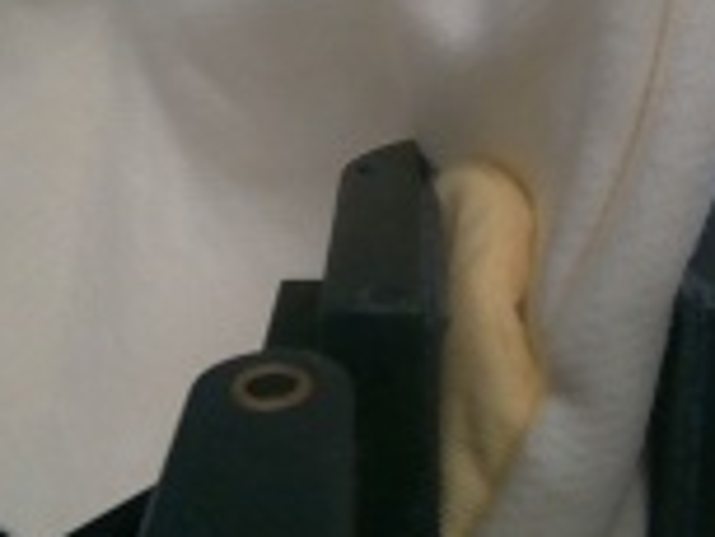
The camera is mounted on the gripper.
Is the point at column 72, row 175 more remote from the camera than the point at column 357, row 380? Yes or no? -> Yes
Is the point at column 586, row 487 more remote from the camera than the point at column 221, row 268? Yes or no? -> No
Is the point at column 49, row 254 more remote from the camera than the point at column 516, row 324? Yes or no? -> Yes
How far is the point at column 628, row 193 from me, looking through this camera in cm? Write numbers in words. -> Seven centimetres
